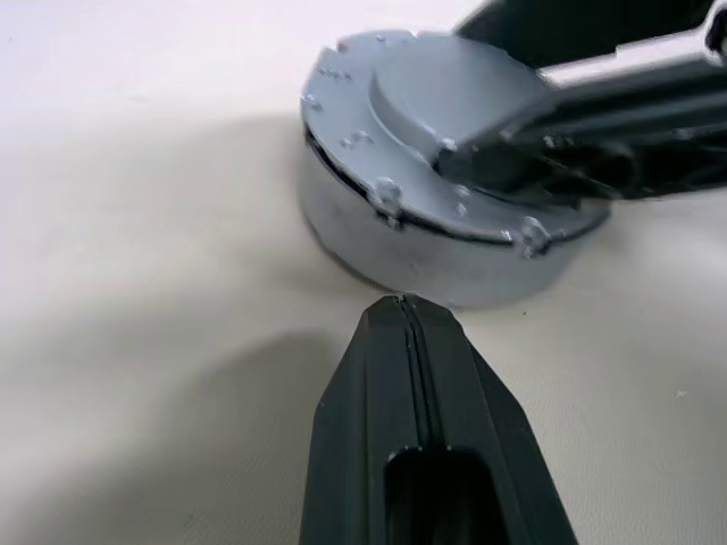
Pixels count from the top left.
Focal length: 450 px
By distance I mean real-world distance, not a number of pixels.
Prompt: How far off is pixel (471, 349) from pixel (418, 198)? Round it. Tell me briefly.
Response: Roughly 0.04 meters in a straight line.

Prompt: Find the distance between pixel (651, 24) and the silver round wall at (364, 233). Round it. Tell me briefly.
Response: roughly 0.10 meters

Prompt: does pixel (454, 174) sit closer to the lens than pixel (651, 24) does
Response: yep

Prompt: Tell me how far into the scene the silver round wall at (364, 233) sits, measured from the camera. Round it. Tell me briefly.
Response: Estimated at 0.11 meters.

Prompt: Is pixel (471, 349) located more distant from the camera compared to pixel (418, 198)?
Response: nope

Prompt: Could you tell me how far apart pixel (601, 103) and pixel (410, 102) really are? Round it. Tell me briefly.
Response: 0.04 meters or so.

Prompt: Is pixel (410, 102) out past 0.06 meters from the camera?
Response: yep

